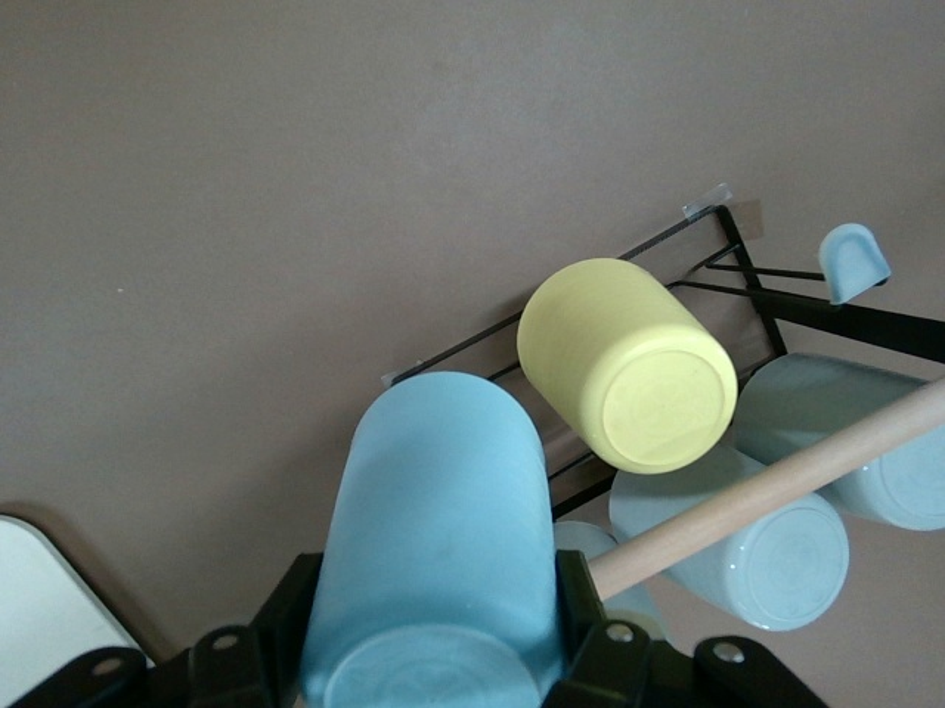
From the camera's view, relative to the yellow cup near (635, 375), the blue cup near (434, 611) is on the left.
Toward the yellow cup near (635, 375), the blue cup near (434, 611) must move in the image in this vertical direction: up.
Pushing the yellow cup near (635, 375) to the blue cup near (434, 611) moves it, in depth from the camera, closer
